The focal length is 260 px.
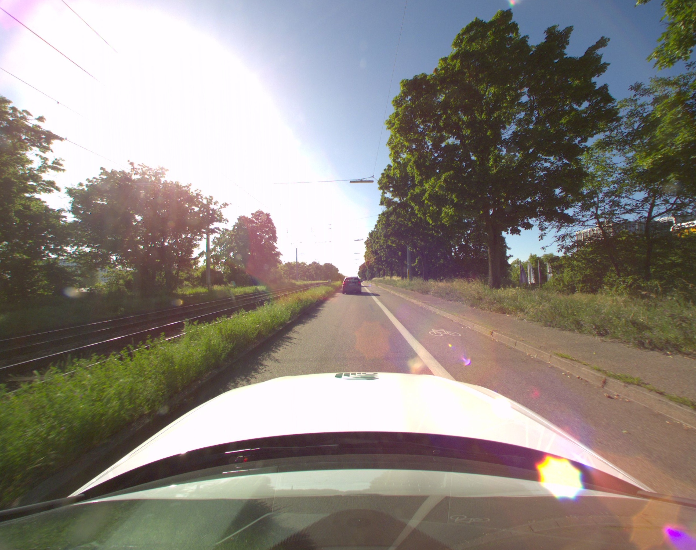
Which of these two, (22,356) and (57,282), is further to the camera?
(57,282)

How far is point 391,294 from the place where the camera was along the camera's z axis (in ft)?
71.7

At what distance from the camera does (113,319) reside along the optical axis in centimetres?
1047

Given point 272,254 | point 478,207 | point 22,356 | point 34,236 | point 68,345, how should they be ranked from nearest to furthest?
1. point 22,356
2. point 68,345
3. point 478,207
4. point 34,236
5. point 272,254

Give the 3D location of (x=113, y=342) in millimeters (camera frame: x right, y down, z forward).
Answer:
(-5837, 1648, 6355)

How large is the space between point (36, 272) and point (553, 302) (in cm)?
3525

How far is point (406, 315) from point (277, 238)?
1688 inches

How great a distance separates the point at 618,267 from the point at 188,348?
55.9 feet

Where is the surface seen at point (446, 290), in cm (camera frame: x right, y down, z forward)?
(539, 100, 1500)

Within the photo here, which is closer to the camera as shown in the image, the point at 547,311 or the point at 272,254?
the point at 547,311

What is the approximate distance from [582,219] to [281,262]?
63884 mm

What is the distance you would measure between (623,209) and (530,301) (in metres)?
7.48

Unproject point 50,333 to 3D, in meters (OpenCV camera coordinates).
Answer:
(-8.84, 1.72, 7.61)

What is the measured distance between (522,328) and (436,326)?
217 centimetres

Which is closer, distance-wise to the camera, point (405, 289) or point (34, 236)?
point (34, 236)

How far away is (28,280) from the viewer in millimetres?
21288

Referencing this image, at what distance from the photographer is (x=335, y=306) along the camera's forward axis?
1298 cm

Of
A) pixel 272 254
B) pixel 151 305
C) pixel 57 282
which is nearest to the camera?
pixel 151 305

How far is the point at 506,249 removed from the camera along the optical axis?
3449cm

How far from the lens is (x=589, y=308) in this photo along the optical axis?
6.41m

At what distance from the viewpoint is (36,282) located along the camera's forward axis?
870 inches

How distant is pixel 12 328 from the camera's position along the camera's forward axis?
7.54 meters

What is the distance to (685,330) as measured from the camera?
4.35 metres
